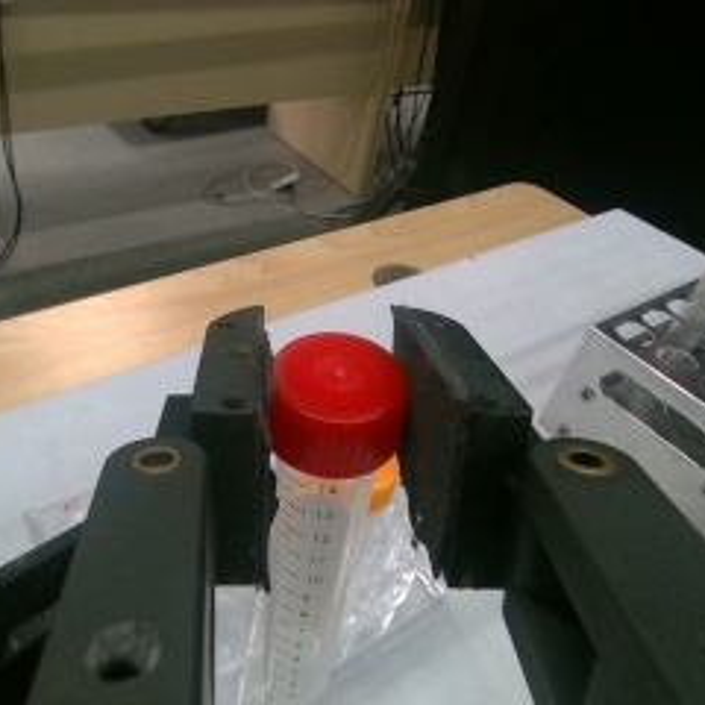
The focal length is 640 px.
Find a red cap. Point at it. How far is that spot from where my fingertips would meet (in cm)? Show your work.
Where the fingertips would meet: at (320, 363), depth ~ 11.2 cm
Red cap: at (339, 383), depth ~ 9.2 cm
Ahead = object depth - fingertip depth = 9.2 - 11.2 = -2.0 cm
Right of the fingertips ~ 0.1 cm
Down from the fingertips ~ 0.2 cm
Straight-line distance = sqrt(ahead**2 + right**2 + down**2) = sqrt((-2.0)**2 + 0.1**2 + 0.2**2) = 2.0 cm
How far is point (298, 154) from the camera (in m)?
2.244
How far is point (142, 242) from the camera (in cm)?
173.0
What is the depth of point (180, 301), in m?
0.466
